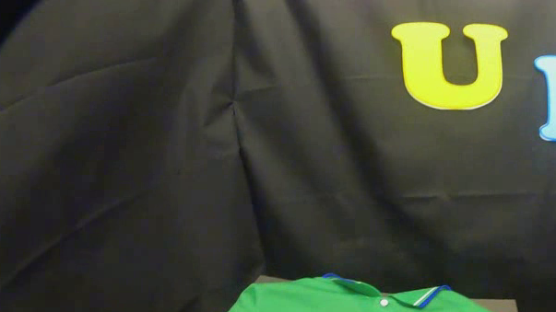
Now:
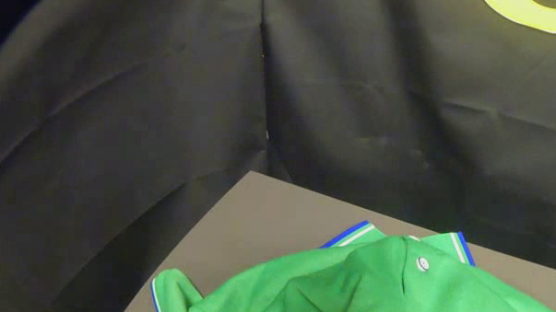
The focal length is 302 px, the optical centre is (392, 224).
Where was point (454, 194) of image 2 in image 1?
[434, 273]
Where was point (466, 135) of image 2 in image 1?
[428, 220]
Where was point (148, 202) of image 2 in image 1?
[170, 310]
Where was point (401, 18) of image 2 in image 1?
[349, 132]
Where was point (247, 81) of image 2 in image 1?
[237, 203]
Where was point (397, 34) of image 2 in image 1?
[350, 147]
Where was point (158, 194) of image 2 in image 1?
[177, 303]
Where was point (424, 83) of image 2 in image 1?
[381, 184]
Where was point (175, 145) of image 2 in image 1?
[187, 261]
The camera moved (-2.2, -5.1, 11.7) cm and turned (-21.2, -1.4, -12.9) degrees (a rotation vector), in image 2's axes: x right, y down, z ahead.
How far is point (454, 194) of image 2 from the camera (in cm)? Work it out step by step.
Match in image 1: (434, 273)
Lens distortion: too large to triangulate
Estimated depth: about 88.2 cm
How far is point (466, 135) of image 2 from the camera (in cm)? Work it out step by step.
Match in image 1: (428, 220)
Lens distortion: too large to triangulate
Estimated depth: about 74.0 cm
